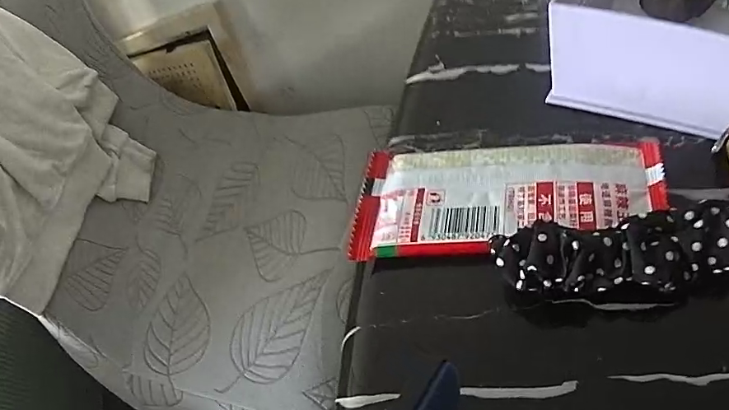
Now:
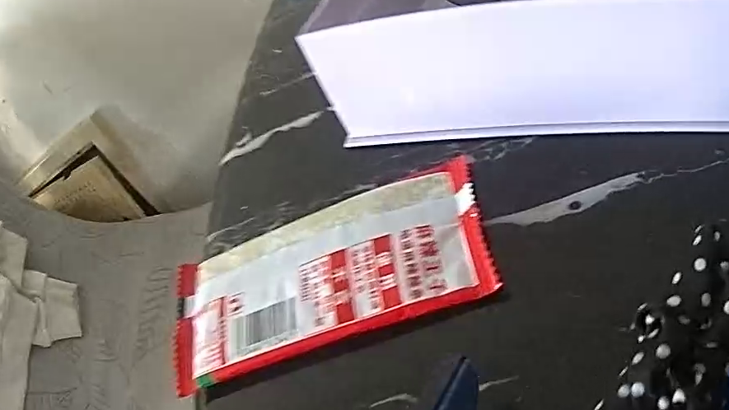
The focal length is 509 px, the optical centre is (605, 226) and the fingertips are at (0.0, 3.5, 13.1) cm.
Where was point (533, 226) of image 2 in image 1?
[700, 204]
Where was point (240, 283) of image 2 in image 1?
[441, 181]
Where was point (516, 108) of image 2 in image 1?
[696, 113]
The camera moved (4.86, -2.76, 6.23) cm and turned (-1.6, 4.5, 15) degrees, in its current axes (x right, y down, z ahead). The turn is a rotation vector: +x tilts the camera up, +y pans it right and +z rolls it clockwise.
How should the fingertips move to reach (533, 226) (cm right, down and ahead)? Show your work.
Match in image 1: (700, 204)
Lens distortion: small
Without the rotation = (700, 204) rotated by (1.6, -4.5, -15) degrees = (649, 172)
Disparity in x = 649 - 533 = 116 px
Pixels from centre = 649 - 605 = 44 px
Depth = (focal length × move right - pixels from centre × move ahead) / disparity = (509 × 4.86 - 44 × 6.23) / 116 = (2473.74 - 274.12) / 116 = 2199.62 / 116 = 19.0 cm
Right of the camera = (x - centre x) × depth / focal length = (533 - 605) × 19.0 / 509 = -2.7 cm
Down from the camera = (y - centre y) × depth / focal length = (226 - 226) × 19.0 / 509 = 0.0 cm
From the fingertips = (right, down, depth) - fingertips = (-2.7, 0.0, 19.0) - (0.0, 3.5, 13.1) = (-2.7, -3.5, 5.9) cm
Between the fingers? no
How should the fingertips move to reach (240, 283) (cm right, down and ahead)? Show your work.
Match in image 1: (441, 181)
Lens distortion: too large to triangulate
Estimated depth ≈ 16.9 cm
Right of the camera ≈ -15.1 cm
Down from the camera ≈ 2.4 cm
From the fingertips = (right, down, depth) - fingertips = (-15.1, 2.4, 16.9) - (0.0, 3.5, 13.1) = (-15.1, -1.1, 3.8) cm
Between the fingers? no
